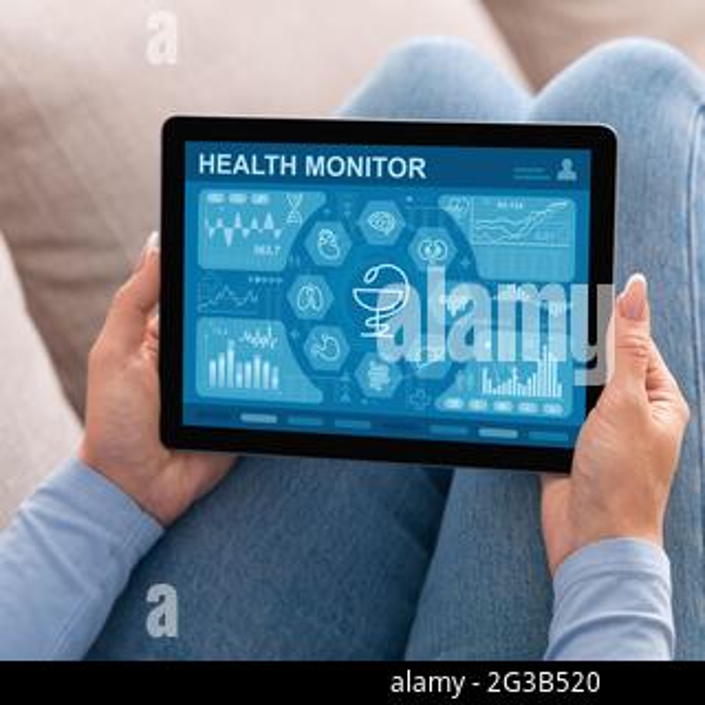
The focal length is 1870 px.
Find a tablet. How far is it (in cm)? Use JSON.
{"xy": [382, 289], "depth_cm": 103.0}
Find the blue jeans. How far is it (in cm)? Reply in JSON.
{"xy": [487, 523], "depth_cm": 105.2}
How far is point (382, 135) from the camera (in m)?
1.019
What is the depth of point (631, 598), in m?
0.951
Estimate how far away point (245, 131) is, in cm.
103.2
